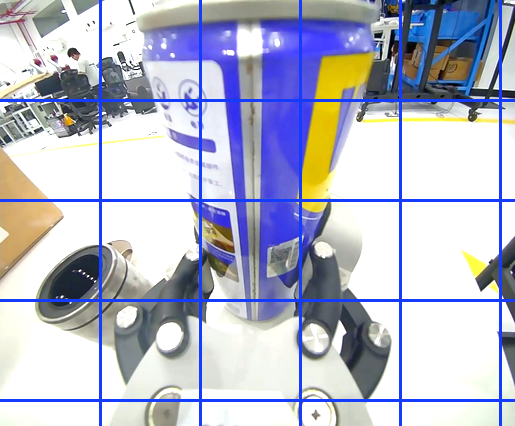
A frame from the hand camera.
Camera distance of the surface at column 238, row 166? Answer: 2.3 inches.
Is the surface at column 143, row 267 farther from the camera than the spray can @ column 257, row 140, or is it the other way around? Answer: The surface at column 143, row 267.
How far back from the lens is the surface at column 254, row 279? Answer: 3.7 inches.
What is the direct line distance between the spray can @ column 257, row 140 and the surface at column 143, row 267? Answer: 8.0 inches.
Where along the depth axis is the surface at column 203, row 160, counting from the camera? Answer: 2.4 inches.
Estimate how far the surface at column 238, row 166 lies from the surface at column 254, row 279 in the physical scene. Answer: 2.3 inches.
